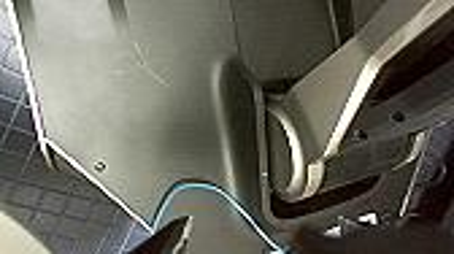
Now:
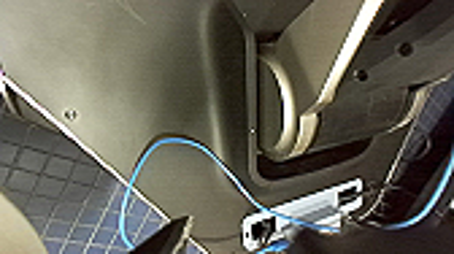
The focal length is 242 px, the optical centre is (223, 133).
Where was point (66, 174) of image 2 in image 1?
[85, 214]
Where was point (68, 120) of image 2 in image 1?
[98, 172]
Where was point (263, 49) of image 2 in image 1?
[271, 101]
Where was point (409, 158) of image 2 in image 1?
[425, 183]
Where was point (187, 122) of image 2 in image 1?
[203, 168]
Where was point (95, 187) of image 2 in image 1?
[112, 226]
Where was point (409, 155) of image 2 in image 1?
[425, 180]
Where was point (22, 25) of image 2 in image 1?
[63, 94]
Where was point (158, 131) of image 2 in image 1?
[177, 177]
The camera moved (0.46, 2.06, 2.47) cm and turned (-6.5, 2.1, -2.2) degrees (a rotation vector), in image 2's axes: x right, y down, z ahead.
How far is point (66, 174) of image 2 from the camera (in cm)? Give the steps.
Same point in image 1: (85, 214)
Lens distortion: small
With the camera's turn undone = (85, 214) rotated by (6.5, -2.1, 2.2) degrees = (75, 180)
Disparity in x = 75 - 66 = 9 px, too small to triangulate
Estimated depth ~ 54.7 cm
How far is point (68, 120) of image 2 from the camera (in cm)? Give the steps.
Same point in image 1: (98, 172)
Lens distortion: small
With the camera's turn undone = (98, 172) rotated by (6.5, -2.1, 2.2) degrees = (87, 140)
Disparity in y = 140 - 120 = 20 px
Pixels from centre = 140 - 133 = 7 px
Depth = (focal length * move down - pixels from centre * move ahead) / disparity = (242 * 2.06 - 7 * 2.47) / 20 = (498.52 - 17.29) / 20 = 481.23 / 20 = 24.1 cm
